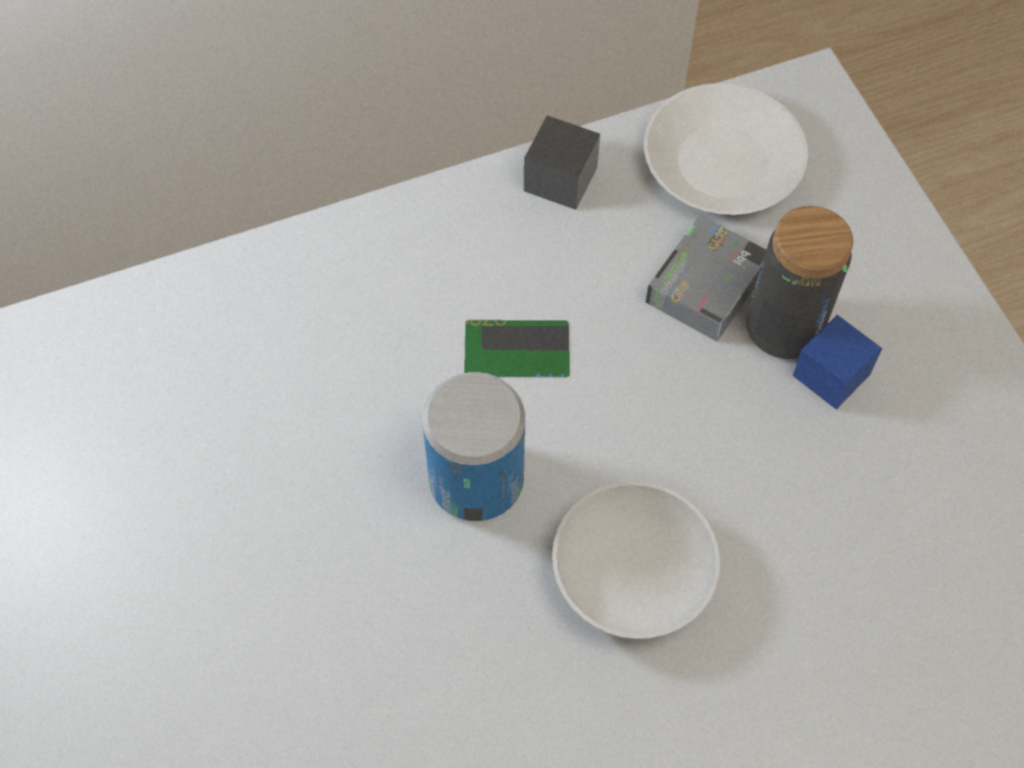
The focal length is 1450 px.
**Question:** Depth comparison between the bowl @ (636,560) and the plate @ (725,148): which is farther?
**Answer:** plate

**Question:** Work out how far pixel (714,73) is from the camera's viewpoint. (in centimeters) Just the number.
**Answer:** 235.5

**Question:** Distance from the block @ (836,361) to the plate @ (725,148)? (in centimeters) Just the number.
**Answer:** 25.1

**Question:** Looking at this photo, what's the depth of the block @ (836,361)? (in centimeters) Just the number.
**Answer:** 112.8

**Question:** What is the distance between the box @ (707,278) and the bowl @ (636,560), measured point to point? (in centimeters) Just the number.
**Answer:** 24.7

**Question:** Please tell me the depth of the box @ (707,278) as seen from the camera. (in centimeters) Just the number.
**Answer:** 118.5

**Question:** Roughly how far is pixel (81,651) from pixel (610,511) in the actual scene? (in centimeters) Just the number.
**Answer:** 40.4

**Question:** At what distance from the camera does pixel (898,185) appear? (in centimeters) Just the number.
**Answer:** 126.5

